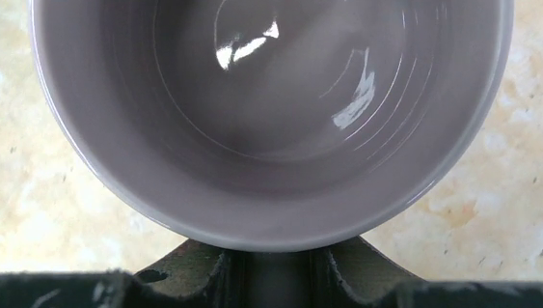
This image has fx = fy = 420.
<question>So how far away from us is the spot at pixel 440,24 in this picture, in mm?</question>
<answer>Maybe 96 mm.</answer>
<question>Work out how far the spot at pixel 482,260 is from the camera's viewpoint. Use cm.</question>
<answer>I'd estimate 23.9 cm.</answer>
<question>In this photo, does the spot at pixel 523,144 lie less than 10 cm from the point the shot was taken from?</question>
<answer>no</answer>
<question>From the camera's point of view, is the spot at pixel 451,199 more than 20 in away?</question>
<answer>no</answer>
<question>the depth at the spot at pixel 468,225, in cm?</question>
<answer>23.6 cm.</answer>
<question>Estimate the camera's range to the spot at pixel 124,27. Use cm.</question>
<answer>Depth: 10.9 cm.</answer>
